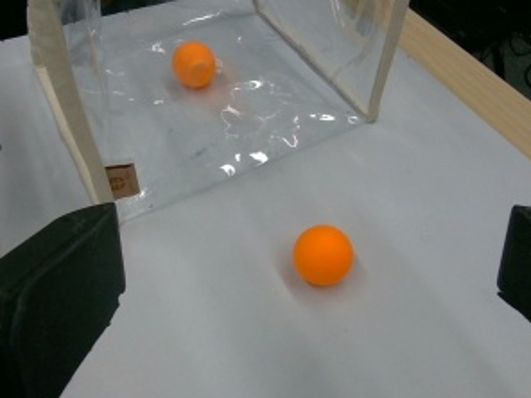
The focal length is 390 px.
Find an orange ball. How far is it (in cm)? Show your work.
Position in the image: (323, 251)
Opposite edges: (323, 226), (323, 285)
Span in the image = 285 − 226 = 59 px
Real span ≈ 3.8 cm
Distance from the camera = focal length × real span ÷ span in the image = 390 × 3.8 ÷ 59 = 25.1 cm
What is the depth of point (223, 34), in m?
0.423
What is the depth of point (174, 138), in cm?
33.5
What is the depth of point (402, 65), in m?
0.414
